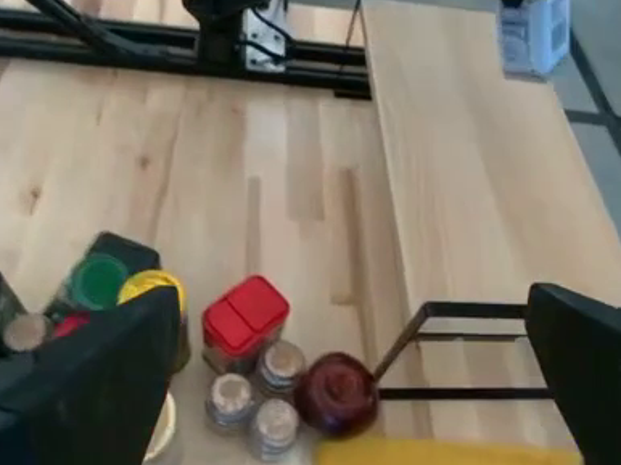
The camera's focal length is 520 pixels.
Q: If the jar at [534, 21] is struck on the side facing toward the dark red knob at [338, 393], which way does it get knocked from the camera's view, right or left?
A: right
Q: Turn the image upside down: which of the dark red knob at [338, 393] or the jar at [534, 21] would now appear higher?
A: the dark red knob
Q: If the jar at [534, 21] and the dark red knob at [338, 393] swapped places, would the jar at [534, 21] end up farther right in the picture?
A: no
